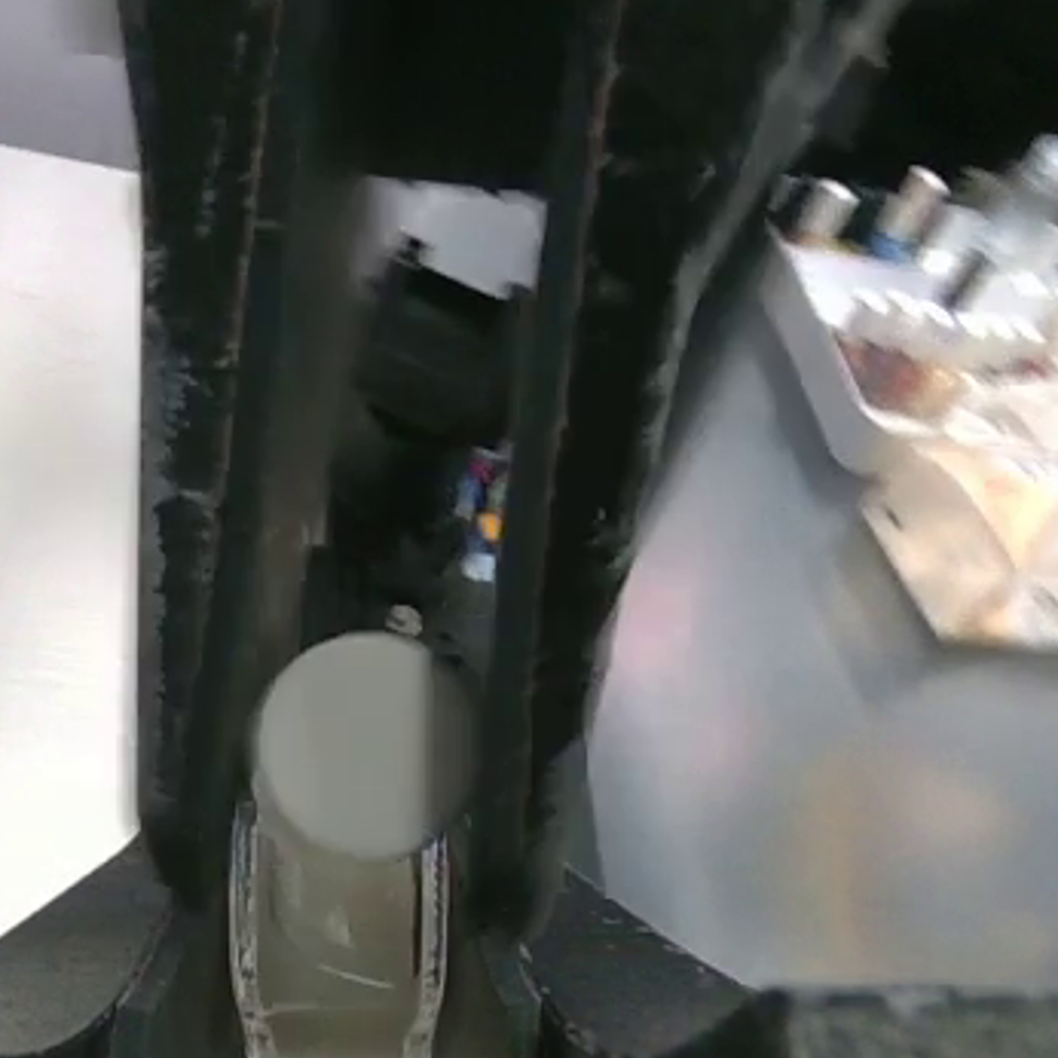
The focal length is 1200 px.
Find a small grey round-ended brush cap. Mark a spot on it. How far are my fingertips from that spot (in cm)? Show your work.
Where the fingertips would meet: at (341, 775), depth ~ 14.9 cm
Small grey round-ended brush cap: at (365, 738), depth ~ 10.1 cm
Ahead = object depth - fingertip depth = 10.1 - 14.9 = -4.8 cm
Right of the fingertips ~ 0.3 cm
Down from the fingertips ~ -0.9 cm
Straight-line distance = sqrt(ahead**2 + right**2 + down**2) = sqrt((-4.8)**2 + 0.3**2 + (-0.9)**2) = 4.9 cm
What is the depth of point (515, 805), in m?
0.096
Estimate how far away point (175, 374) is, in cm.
8.5
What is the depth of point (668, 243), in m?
0.084
